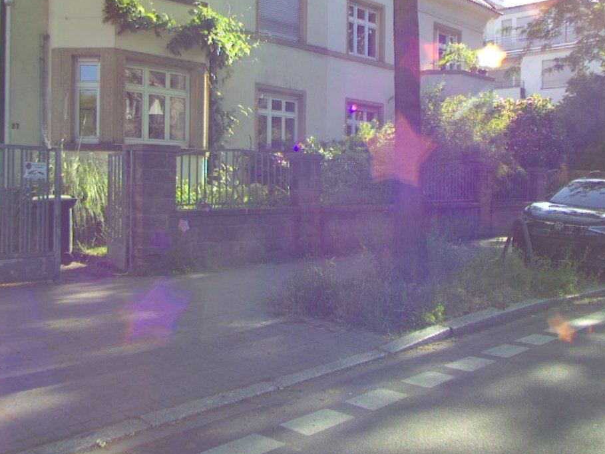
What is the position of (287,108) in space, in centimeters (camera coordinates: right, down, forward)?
(-46, -328, 1887)

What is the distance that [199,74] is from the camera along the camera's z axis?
14.5 meters

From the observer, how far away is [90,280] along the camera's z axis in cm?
830

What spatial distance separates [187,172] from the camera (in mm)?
14429

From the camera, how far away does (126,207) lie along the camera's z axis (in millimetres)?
9138

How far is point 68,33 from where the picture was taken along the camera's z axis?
1271 centimetres

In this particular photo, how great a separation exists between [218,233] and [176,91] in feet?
17.4

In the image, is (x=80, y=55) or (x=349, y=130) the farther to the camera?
(x=349, y=130)

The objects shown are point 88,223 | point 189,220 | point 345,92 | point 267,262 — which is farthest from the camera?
point 345,92

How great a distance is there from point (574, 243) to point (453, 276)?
12.4ft

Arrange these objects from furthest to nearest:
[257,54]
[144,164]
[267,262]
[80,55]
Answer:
1. [257,54]
2. [80,55]
3. [267,262]
4. [144,164]

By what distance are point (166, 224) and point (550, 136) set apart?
18.5 m

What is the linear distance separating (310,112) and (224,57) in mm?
4028

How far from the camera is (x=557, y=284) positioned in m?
9.57

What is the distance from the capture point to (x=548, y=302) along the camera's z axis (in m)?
8.77

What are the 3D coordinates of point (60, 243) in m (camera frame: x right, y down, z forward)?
(-3.84, 0.27, 10.18)

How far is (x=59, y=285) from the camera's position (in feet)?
25.9

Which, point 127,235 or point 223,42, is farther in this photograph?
point 223,42

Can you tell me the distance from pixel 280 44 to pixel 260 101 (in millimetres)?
3417

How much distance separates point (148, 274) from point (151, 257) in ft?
0.94

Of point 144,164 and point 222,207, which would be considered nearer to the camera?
point 144,164

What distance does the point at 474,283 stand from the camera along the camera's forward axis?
28.1 feet

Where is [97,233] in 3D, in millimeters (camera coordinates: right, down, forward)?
(-3706, 110, 11604)
